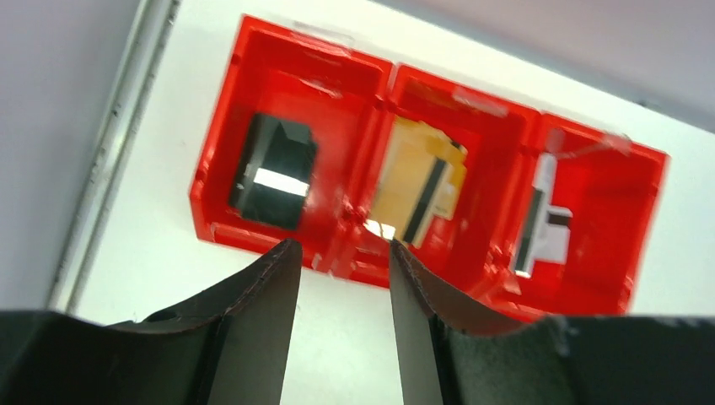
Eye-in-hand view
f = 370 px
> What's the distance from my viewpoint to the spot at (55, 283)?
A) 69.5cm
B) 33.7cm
B) 33.7cm
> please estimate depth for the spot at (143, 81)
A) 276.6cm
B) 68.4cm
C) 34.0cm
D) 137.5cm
C) 34.0cm
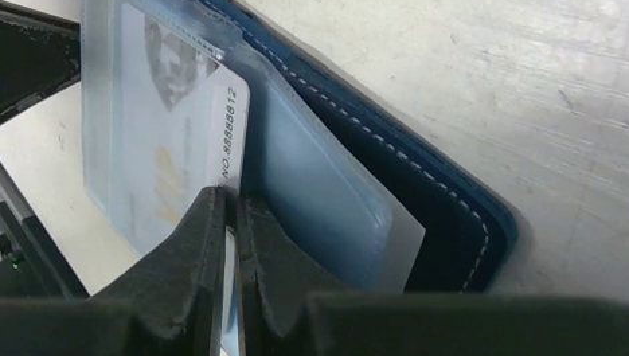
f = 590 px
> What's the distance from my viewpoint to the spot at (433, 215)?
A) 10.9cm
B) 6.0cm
A) 10.9cm
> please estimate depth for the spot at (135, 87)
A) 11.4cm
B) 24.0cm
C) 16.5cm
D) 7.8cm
C) 16.5cm
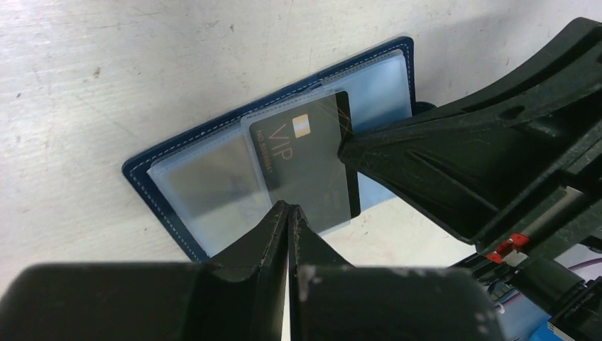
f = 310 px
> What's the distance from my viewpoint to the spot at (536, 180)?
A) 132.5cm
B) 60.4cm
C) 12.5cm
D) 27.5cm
C) 12.5cm
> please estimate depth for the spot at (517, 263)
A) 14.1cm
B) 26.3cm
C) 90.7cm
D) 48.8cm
A) 14.1cm
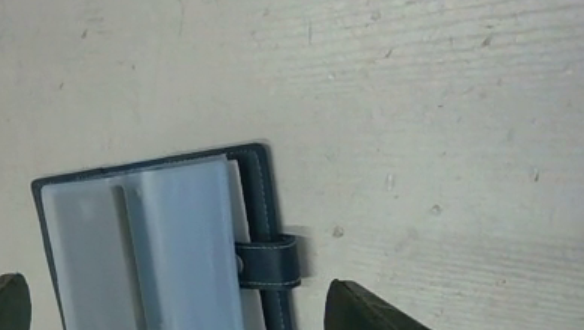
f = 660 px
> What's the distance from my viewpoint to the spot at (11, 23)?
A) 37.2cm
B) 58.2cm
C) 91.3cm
A) 37.2cm
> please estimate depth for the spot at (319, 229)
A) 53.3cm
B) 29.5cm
B) 29.5cm
